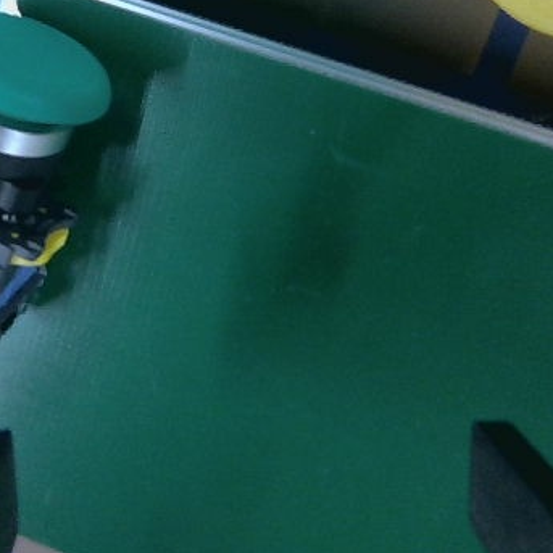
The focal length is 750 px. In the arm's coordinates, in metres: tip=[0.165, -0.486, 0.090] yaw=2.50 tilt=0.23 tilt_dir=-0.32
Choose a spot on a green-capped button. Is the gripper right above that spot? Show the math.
Green-capped button: pixel (15, 66)
Where the gripper would land: (254, 384)
Offset right in the picture ≈ -0.045 m
Offset up in the picture ≈ 0.080 m
Picture right, in the arm's axes = (cos(yaw), sin(yaw)) = (cos(2.50), sin(2.50)) = (-0.801, 0.598)
Picture up, in the arm's axes = (-sin(yaw), cos(yaw)) = (-0.598, -0.801)
Move = offset right × picture right + offset up × picture up = -0.045 × (-0.801, 0.598) + 0.080 × (-0.598, -0.801) = (-0.012, -0.091) m
Target = tip + move = (0.165, -0.486) + (-0.012, -0.091) = (0.153, -0.577) m
Length of the move = √((-0.012)² + (-0.091)²) = 0.092 m
Lined up (within 0.02 m)? 0.092 ≥ 0.02, so no
